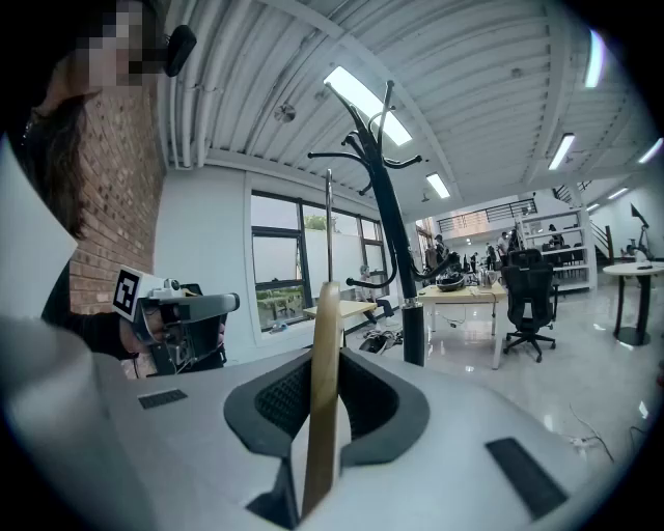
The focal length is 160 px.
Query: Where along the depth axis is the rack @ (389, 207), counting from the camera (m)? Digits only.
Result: 0.36
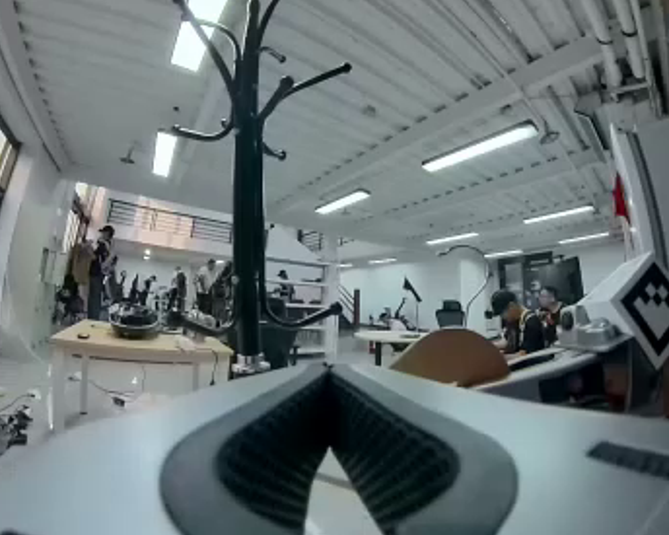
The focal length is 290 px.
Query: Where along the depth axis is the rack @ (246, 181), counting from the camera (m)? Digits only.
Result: 0.44
